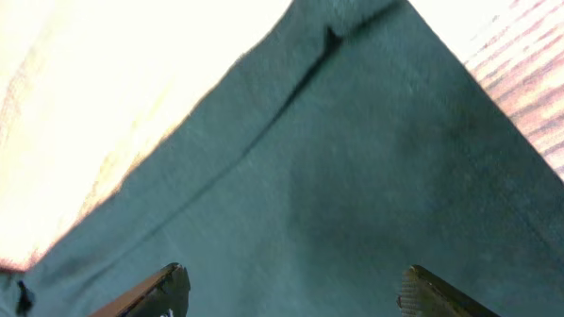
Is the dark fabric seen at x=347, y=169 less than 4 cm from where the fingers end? No
